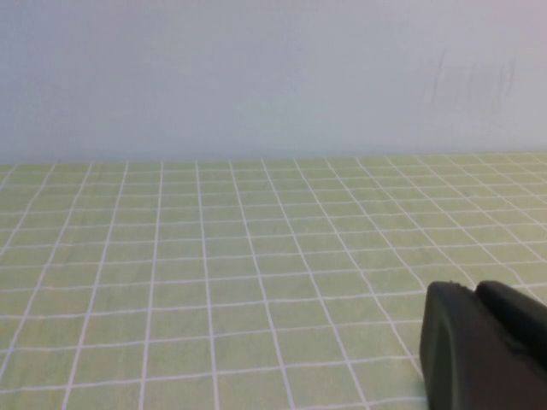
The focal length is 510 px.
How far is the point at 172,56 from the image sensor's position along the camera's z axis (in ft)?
2.192

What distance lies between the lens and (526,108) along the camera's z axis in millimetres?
796

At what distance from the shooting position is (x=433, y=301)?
0.362 ft

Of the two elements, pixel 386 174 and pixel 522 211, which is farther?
pixel 386 174

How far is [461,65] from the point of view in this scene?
2.425ft

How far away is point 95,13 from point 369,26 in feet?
1.142

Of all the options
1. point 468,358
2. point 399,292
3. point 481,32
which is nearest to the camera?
point 468,358

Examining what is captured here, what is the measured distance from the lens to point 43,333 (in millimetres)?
393

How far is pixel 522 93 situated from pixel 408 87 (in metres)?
0.183

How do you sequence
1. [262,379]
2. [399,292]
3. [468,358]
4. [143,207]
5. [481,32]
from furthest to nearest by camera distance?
[481,32]
[143,207]
[399,292]
[262,379]
[468,358]

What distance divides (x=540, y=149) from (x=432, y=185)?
0.268 meters

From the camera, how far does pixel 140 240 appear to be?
1.735ft

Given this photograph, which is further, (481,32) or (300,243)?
(481,32)

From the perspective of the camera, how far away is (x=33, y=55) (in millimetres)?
640

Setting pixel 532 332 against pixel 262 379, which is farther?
pixel 262 379

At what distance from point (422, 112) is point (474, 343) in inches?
28.78

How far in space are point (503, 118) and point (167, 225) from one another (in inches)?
21.61

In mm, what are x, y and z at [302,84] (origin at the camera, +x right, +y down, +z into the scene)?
(44, -177, 716)

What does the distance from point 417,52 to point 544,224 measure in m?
0.286

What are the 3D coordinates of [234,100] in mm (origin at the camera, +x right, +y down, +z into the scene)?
(-49, -154, 711)

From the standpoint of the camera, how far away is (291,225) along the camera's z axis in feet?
1.875

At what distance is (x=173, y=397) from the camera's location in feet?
1.115

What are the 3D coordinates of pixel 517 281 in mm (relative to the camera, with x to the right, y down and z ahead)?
(230, 65, 485)
